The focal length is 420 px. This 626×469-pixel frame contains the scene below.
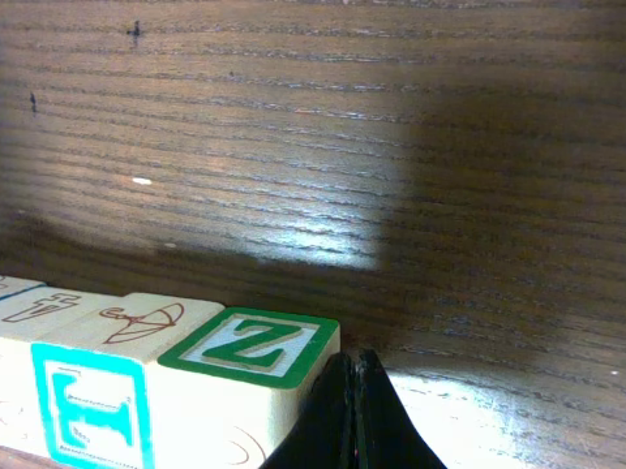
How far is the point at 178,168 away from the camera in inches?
4.19

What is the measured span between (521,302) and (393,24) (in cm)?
6.3

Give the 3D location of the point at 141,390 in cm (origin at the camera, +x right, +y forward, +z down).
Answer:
(-3.4, 8.8, 3.2)

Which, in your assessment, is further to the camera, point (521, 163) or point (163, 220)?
point (163, 220)

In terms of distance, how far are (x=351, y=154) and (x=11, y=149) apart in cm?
9.8

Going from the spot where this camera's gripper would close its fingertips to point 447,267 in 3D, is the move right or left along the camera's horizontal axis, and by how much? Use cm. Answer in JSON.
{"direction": "right", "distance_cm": 2.2}

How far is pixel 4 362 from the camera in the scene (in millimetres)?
99

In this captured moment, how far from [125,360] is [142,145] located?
0.052 metres

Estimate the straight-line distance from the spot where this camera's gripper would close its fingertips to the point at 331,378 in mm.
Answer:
19

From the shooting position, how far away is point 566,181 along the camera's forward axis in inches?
3.06

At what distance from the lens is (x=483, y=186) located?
0.083m

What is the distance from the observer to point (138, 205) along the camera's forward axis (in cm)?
11.3

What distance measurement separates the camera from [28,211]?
126 millimetres

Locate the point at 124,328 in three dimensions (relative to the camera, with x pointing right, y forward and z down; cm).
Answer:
(-4.3, 10.0, 2.2)

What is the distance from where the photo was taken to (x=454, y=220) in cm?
8.7

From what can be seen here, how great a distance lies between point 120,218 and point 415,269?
0.256 feet

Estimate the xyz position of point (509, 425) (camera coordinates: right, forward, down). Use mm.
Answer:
(44, 92, 43)

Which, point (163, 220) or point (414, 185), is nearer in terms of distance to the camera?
point (414, 185)

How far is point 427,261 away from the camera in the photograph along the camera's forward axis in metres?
0.090

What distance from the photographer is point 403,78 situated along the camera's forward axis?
0.276 feet

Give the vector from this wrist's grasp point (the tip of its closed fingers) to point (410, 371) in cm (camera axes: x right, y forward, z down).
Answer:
(1.6, 0.3, -0.2)

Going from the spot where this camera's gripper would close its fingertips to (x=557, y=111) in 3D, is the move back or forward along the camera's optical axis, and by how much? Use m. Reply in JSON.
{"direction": "back", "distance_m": 0.019}

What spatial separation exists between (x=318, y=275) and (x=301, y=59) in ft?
0.158
